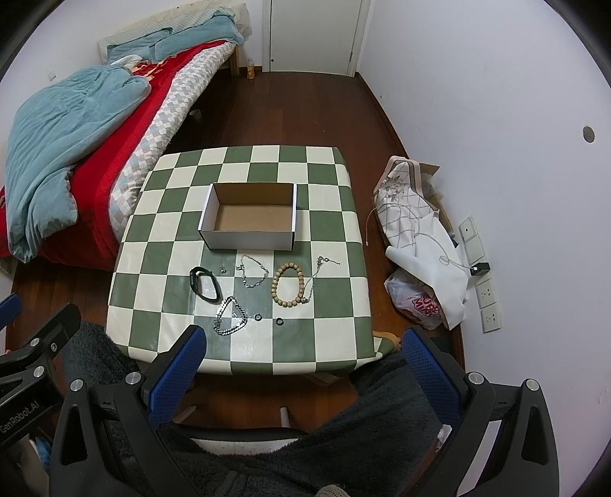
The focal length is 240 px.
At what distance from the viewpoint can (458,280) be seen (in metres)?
0.686

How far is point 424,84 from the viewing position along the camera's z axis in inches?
34.25

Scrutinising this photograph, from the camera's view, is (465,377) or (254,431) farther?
(254,431)

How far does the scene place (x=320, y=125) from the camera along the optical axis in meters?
1.384

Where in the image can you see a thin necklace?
(319, 261)

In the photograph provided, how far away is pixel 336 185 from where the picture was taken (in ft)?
1.853

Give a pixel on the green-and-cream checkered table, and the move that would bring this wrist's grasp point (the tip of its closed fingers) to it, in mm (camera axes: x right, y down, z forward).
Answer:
(160, 268), offset (-306, -18, 309)

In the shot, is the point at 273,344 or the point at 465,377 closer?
the point at 465,377

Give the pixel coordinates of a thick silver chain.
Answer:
[230,315]

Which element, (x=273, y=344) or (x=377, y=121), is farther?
(x=377, y=121)

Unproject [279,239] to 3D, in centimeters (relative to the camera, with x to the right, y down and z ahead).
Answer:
(-4.5, -3.8, 43.5)

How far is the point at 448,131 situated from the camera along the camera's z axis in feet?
2.622

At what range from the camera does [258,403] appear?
71.1cm

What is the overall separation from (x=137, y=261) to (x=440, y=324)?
1091 millimetres

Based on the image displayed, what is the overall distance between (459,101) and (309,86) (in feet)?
4.760

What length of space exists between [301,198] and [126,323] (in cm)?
48.6

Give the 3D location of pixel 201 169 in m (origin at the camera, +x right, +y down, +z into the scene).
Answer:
(-0.275, -0.242, 0.561)

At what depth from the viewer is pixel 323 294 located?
0.445 meters

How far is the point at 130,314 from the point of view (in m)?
0.387

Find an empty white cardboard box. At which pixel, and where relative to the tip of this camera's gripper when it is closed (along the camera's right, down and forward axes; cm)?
(250, 216), offset (-11.8, -13.1, 37.5)

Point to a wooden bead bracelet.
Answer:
(288, 284)

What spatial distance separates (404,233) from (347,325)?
537 millimetres

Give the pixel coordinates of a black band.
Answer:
(205, 284)
